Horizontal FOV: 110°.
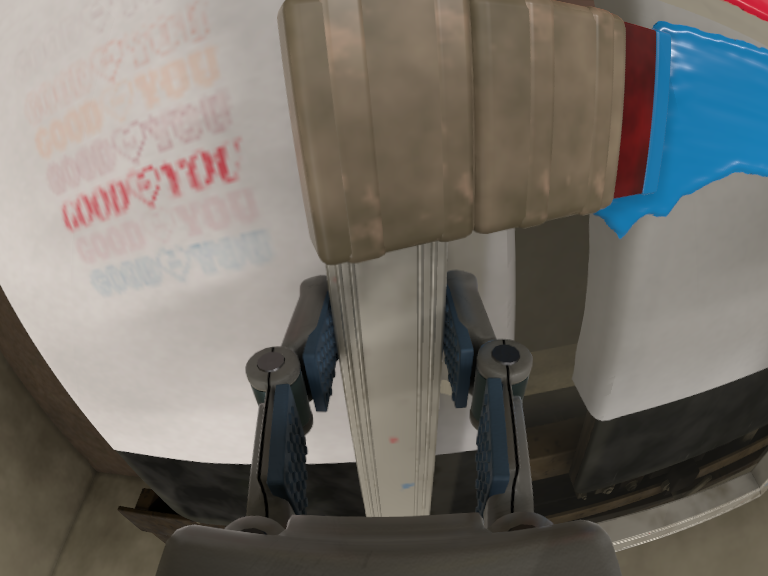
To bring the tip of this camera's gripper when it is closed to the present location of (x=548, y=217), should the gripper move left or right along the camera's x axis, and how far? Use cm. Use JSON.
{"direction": "right", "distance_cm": 4.1}

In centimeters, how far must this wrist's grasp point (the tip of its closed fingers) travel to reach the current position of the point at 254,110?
11.0

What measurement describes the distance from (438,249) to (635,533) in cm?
33.7

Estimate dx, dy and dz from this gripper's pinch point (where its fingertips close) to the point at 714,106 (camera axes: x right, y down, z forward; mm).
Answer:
(122, -81, -34)

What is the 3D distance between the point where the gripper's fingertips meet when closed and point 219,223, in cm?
10.7

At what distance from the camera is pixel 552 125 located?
0.08 meters

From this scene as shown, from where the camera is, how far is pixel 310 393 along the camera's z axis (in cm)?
12.1

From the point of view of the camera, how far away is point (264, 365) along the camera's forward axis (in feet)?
0.33

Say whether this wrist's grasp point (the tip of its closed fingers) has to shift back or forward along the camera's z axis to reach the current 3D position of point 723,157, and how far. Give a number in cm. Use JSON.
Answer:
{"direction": "back", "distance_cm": 2.4}

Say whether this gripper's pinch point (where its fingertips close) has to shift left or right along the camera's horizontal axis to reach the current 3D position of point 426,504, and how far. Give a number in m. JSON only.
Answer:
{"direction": "right", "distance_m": 0.021}

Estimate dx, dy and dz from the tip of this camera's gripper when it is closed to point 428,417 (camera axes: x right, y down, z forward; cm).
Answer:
(1.6, 3.8, 1.4)

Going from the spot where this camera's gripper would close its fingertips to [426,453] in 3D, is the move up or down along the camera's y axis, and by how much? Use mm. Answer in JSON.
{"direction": "down", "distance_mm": 60}

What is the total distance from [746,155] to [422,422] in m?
0.18

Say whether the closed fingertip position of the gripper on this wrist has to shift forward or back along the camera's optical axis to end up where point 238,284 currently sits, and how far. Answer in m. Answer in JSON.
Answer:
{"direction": "forward", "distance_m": 0.068}

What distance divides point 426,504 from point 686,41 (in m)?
0.24

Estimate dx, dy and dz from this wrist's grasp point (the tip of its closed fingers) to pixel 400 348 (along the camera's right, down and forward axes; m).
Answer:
(0.004, 0.008, -0.004)

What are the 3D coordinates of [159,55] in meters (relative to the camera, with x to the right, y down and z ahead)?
(-0.102, -0.106, 0.140)

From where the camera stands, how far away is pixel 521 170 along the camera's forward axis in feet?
0.28

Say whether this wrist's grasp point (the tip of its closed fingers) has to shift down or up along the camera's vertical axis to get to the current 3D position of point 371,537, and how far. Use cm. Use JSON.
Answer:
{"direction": "down", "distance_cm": 2.6}

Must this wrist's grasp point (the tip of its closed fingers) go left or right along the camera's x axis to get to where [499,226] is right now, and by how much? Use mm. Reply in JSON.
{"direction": "right", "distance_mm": 26}
